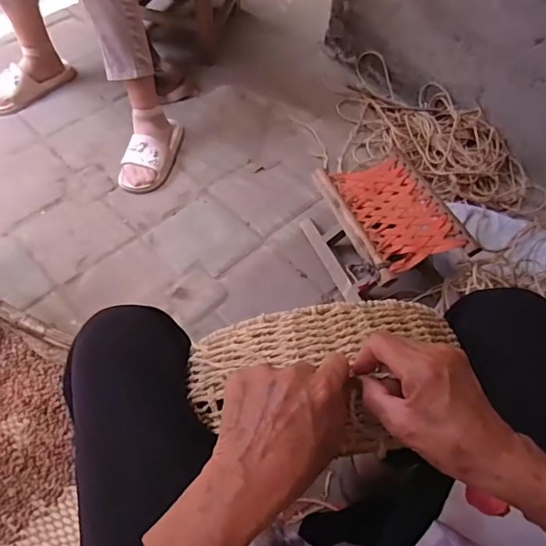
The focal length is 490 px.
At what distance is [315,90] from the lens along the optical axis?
1.518 m

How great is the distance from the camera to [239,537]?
290 millimetres

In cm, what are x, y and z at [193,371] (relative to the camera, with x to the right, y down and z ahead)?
(-7.7, 9.6, 48.2)

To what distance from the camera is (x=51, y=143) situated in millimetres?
1334

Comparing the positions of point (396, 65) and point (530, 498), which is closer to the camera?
point (530, 498)

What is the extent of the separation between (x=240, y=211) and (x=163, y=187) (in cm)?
20.6

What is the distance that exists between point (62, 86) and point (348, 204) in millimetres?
965

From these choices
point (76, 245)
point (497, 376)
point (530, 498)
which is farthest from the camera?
point (76, 245)

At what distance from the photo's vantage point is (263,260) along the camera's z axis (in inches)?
43.58

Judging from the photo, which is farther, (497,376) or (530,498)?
(497,376)

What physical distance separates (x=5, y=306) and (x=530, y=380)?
2.791 ft

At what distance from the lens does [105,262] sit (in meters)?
1.097

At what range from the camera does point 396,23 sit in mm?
1362

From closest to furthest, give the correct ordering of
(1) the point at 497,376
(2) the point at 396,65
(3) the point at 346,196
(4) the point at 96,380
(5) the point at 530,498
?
(5) the point at 530,498 < (4) the point at 96,380 < (1) the point at 497,376 < (3) the point at 346,196 < (2) the point at 396,65

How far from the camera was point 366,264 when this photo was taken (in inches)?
36.11

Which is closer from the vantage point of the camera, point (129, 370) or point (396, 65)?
point (129, 370)

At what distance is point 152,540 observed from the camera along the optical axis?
29.4cm

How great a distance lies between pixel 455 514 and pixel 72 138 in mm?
1302

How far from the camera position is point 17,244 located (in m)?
1.115

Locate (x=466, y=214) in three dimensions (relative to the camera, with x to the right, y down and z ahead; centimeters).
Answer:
(48.7, -14.8, 124.2)

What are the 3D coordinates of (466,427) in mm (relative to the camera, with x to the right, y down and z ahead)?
(129, 103, 329)

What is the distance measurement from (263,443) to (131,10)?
107.0 centimetres

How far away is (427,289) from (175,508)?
90.3cm
